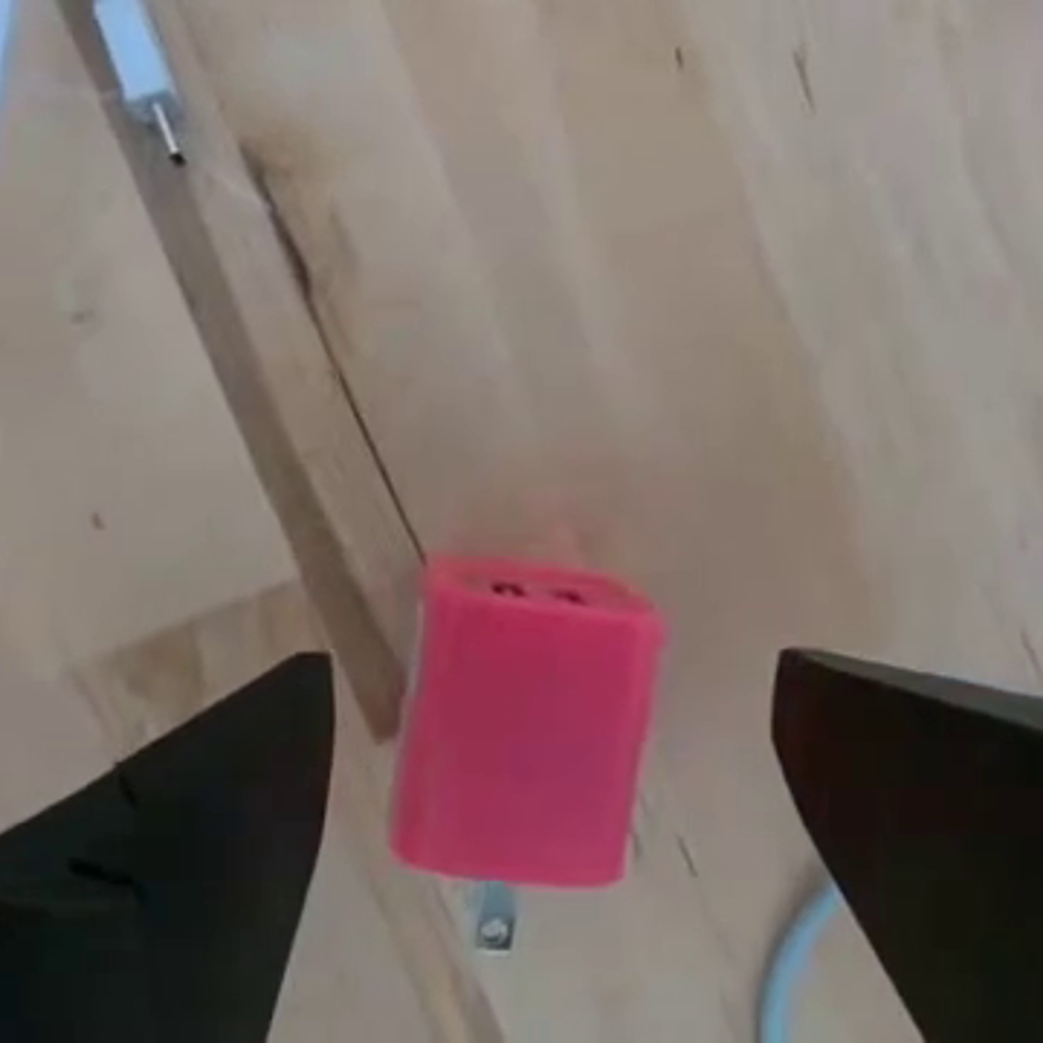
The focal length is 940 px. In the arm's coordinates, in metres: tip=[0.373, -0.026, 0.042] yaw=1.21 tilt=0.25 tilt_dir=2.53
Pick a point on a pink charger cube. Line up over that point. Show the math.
Pink charger cube: at (528, 719)
Going straight down, the gripper lands at: (540, 662)
Gap right in the image ≈ -0.002 m
Gap up in the image ≈ -0.007 m
Image right, in the arm's axes = (cos(yaw), sin(yaw)) = (cos(1.21), sin(1.21)) = (0.353, 0.936)
Image up, in the arm's axes = (-sin(yaw), cos(yaw)) = (-0.936, 0.353)
Move = gap right × image right + gap up × image up = -0.002 × (0.353, 0.936) + (-0.007) × (-0.936, 0.353) = (0.006, -0.004) m
Goal = tip + move = (0.373, -0.026) + (0.006, -0.004) = (0.379, -0.030) m
Distance to move = √(0.006² + (-0.004)²) = 0.007 m
Lined up to begin with (within 0.02 m)? 0.007 < 0.02, so yes
